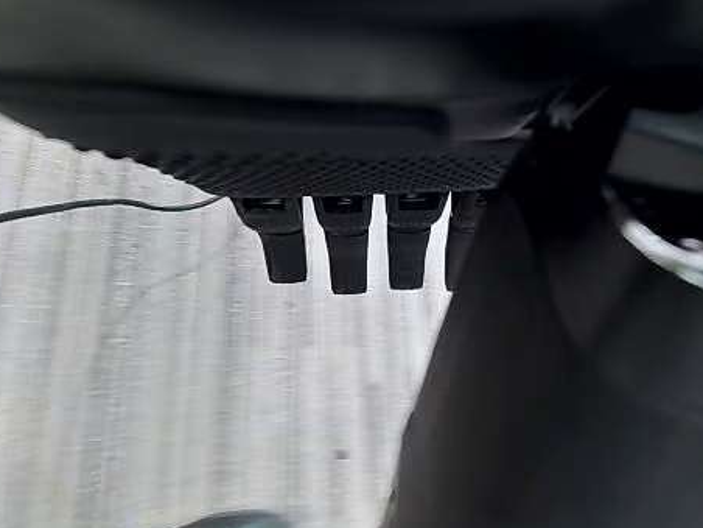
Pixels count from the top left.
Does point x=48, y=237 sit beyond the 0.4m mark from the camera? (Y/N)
Y
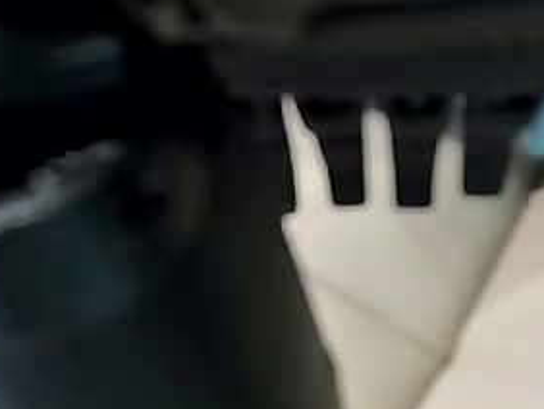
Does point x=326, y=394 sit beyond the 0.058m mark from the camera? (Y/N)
Y
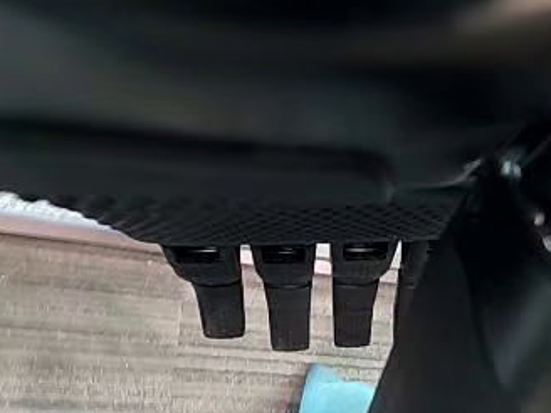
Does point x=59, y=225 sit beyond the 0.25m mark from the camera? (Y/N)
Y
